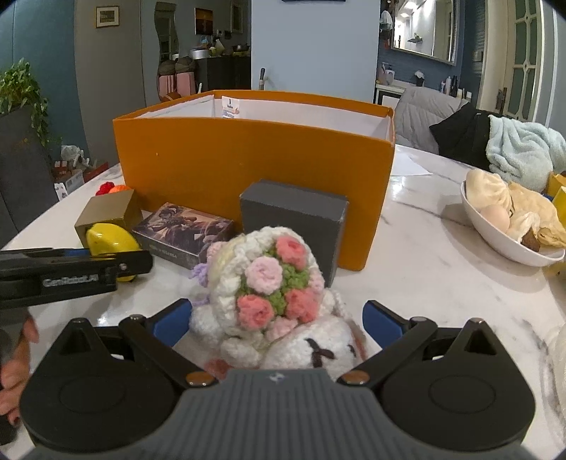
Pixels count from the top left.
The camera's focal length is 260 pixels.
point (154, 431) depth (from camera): 38 millimetres
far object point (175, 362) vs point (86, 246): Point (86, 246)
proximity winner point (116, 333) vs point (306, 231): Point (116, 333)
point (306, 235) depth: 171 millimetres
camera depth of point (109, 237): 177 millimetres
